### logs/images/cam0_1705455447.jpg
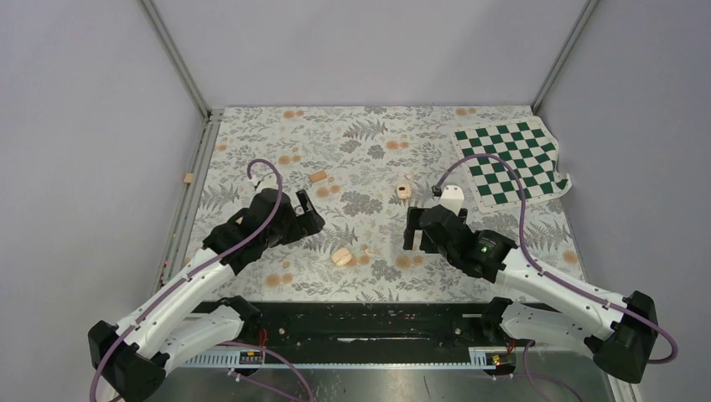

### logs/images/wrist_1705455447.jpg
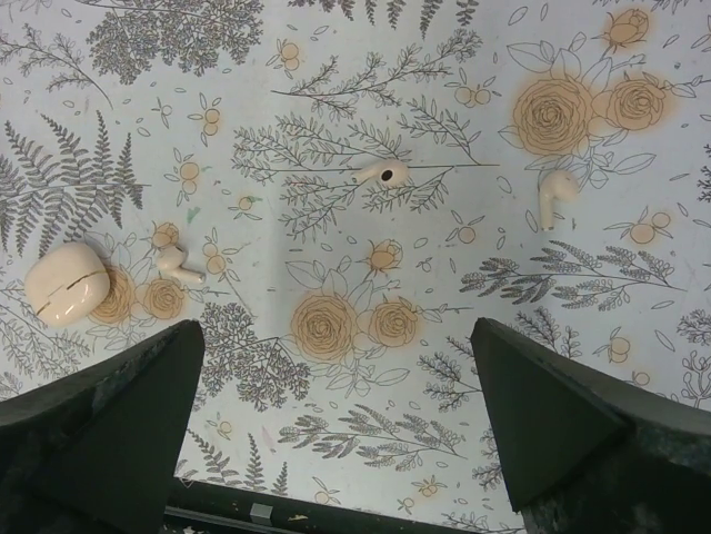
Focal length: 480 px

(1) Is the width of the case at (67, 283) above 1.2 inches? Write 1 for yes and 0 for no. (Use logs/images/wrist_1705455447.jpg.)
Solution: 1
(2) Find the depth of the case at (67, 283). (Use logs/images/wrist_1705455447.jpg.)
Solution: About 12 inches.
